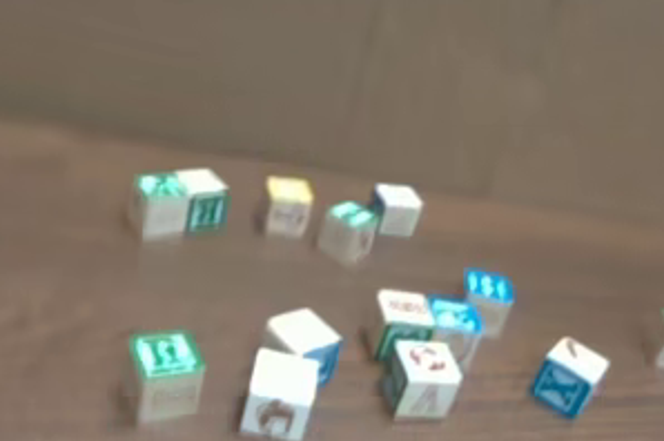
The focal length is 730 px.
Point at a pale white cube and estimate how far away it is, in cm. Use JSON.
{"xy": [279, 397], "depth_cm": 33.8}
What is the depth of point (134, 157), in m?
0.579
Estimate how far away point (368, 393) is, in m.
0.401
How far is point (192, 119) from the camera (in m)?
0.616
